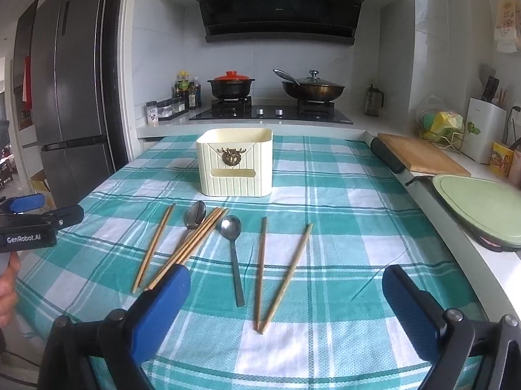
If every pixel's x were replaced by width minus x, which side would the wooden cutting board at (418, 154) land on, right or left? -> left
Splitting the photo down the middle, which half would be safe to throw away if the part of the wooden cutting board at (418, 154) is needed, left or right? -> left
